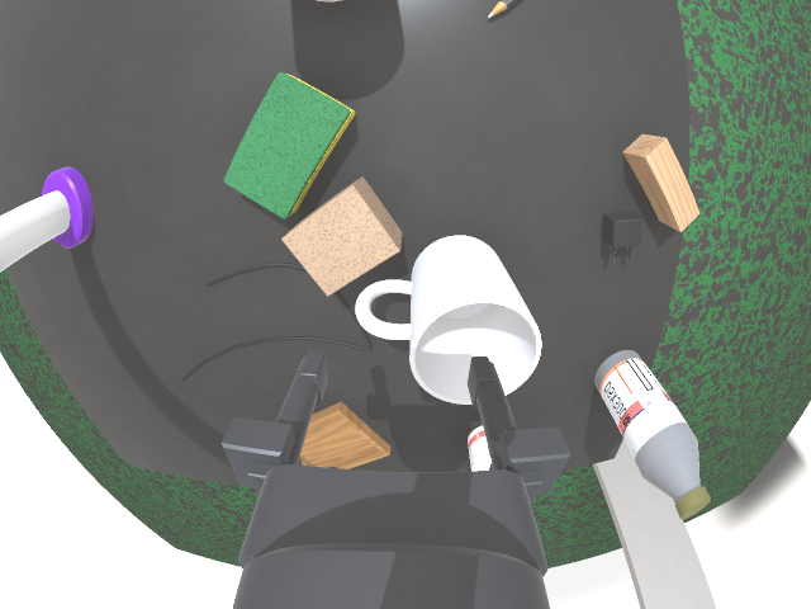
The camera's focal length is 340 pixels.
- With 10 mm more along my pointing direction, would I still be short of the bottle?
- Yes.
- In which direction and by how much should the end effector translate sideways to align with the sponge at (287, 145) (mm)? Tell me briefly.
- Measured left/right from the fingertips, the sponge at (287, 145) sits 76 mm to the left.
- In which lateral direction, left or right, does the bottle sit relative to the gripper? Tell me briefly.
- The side of the gripper that the bottle is on is the right.
